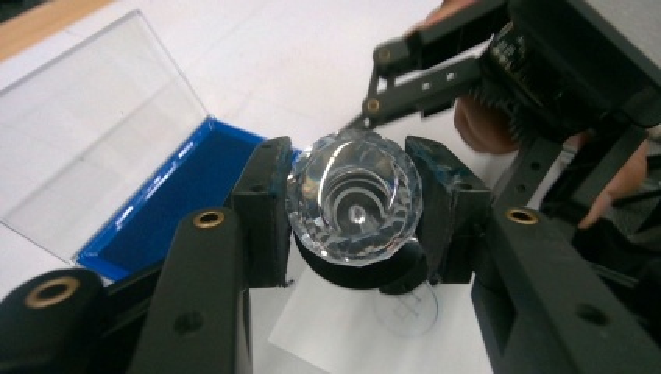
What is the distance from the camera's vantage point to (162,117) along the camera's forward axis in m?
0.24

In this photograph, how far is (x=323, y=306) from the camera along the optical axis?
0.20 meters

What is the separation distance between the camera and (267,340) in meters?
0.19

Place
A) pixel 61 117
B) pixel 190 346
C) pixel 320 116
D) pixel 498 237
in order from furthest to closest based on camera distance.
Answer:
pixel 320 116
pixel 61 117
pixel 498 237
pixel 190 346

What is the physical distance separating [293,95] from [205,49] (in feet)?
0.38

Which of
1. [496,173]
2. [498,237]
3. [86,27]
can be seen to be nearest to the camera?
[498,237]

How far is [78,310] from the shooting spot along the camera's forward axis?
0.175 feet

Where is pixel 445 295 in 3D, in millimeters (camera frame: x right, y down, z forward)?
(71, 67, 210)

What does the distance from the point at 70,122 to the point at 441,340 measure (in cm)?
24.6

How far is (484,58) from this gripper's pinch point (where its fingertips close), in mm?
80

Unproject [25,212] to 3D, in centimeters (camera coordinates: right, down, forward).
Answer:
(-17.2, 1.4, 18.9)

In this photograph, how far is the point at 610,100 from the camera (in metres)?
0.11

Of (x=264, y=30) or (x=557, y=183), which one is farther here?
(x=264, y=30)

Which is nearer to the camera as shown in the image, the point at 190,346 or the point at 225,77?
the point at 190,346

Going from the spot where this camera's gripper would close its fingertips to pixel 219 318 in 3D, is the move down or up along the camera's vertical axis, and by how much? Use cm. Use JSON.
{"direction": "down", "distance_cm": 2.5}

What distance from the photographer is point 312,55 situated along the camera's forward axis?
348 mm

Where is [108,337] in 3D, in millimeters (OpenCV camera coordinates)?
(-41, 27, 61)

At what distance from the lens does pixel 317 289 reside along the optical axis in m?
0.21

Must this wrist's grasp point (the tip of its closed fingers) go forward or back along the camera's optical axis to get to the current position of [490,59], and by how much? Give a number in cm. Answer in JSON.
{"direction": "forward", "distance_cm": 2.6}

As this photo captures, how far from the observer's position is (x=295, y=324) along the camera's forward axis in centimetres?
19.4

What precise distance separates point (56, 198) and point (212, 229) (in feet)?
0.61

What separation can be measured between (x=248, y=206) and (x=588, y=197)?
122mm

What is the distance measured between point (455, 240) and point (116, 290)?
75 mm

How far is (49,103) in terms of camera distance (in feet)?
0.58

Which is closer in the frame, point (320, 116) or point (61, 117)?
point (61, 117)

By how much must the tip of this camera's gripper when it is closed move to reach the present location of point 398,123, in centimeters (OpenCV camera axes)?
(5.4, -5.1, 18.9)

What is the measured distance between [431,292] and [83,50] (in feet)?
0.81
